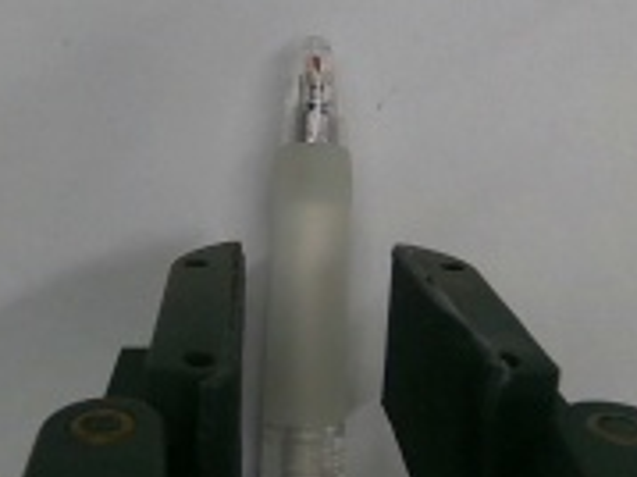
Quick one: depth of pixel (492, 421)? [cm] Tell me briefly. The distance from the camera to pixel (492, 421) is 7.4 cm.
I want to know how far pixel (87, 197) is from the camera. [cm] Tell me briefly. From where the picture was taken, pixel (87, 197) is about 10.9 cm away.
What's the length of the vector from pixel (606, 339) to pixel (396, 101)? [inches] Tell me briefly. The Euclidean distance from pixel (606, 339) to pixel (396, 101) measures 2.0 in.
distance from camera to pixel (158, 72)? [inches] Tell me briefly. The depth of pixel (158, 72) is 4.5 in.
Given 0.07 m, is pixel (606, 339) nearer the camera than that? no
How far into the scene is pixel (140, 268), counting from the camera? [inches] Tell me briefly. Along the camera's viewing axis, pixel (140, 268) is 4.3 in out.
